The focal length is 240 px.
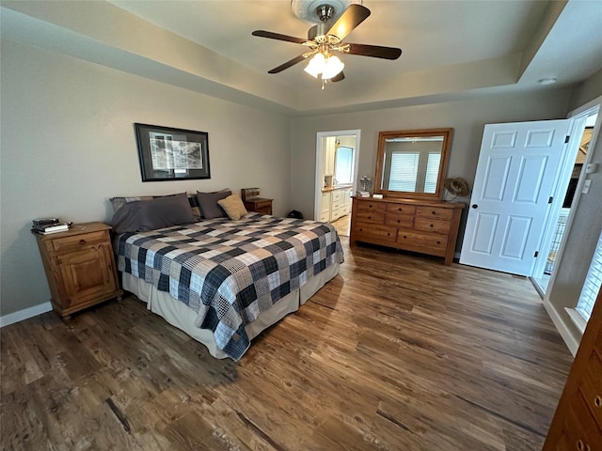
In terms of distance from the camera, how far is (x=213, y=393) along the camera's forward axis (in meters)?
1.52

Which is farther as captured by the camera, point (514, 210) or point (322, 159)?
point (322, 159)

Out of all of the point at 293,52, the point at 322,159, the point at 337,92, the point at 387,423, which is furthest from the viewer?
the point at 322,159

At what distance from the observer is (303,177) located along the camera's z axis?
5.19m

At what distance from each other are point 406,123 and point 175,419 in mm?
4457

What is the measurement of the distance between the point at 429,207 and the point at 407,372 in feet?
8.29

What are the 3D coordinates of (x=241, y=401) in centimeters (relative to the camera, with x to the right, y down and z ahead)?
(-37, 108, 147)

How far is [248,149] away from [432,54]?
9.48ft

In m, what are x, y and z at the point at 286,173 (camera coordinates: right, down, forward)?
(-0.31, -1.13, 5.19)

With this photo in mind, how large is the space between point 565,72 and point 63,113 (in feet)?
16.1

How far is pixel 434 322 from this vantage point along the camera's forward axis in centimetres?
224

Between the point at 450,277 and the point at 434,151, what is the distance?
1.95 metres

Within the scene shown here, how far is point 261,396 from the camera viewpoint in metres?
1.50

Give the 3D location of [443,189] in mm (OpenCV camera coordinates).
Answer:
(2226, -566, 3754)

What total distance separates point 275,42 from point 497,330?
141 inches

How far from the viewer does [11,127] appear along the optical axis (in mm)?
2016

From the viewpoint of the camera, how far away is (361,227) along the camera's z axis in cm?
420

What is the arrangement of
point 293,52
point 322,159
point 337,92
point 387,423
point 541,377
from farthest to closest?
point 322,159 → point 337,92 → point 293,52 → point 541,377 → point 387,423

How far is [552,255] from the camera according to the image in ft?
11.2

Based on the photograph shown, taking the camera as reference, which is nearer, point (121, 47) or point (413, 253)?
point (121, 47)

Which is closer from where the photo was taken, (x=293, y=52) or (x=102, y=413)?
(x=102, y=413)

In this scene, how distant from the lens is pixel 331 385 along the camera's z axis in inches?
62.5

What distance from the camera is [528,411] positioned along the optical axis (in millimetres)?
1434
